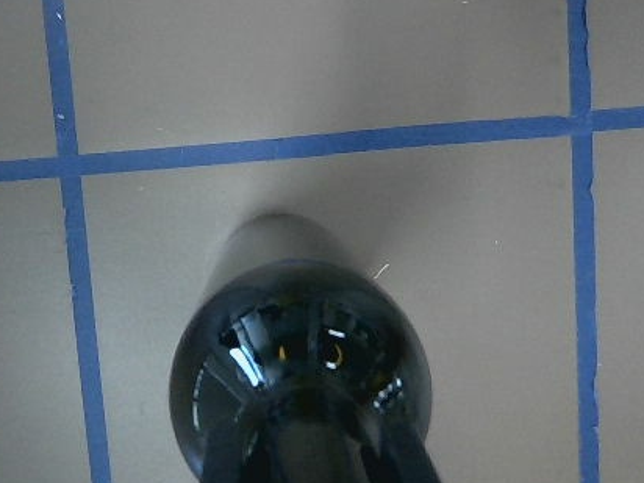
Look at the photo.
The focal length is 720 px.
Question: Depth-wise, which is further back, pixel (310,222) or pixel (261,322)?
Answer: pixel (310,222)

Question: Which of pixel (191,429) and pixel (572,241) is at the greater distance from the camera?
Answer: pixel (572,241)

Question: Please tell me the depth of pixel (579,178) as seen from the camera.
Answer: 35.1 centimetres

Question: how far away is pixel (447,304) from the camera in this shot
Answer: 35.7 centimetres

Question: camera to pixel (626,86) distance pls
Answer: 34.5 centimetres

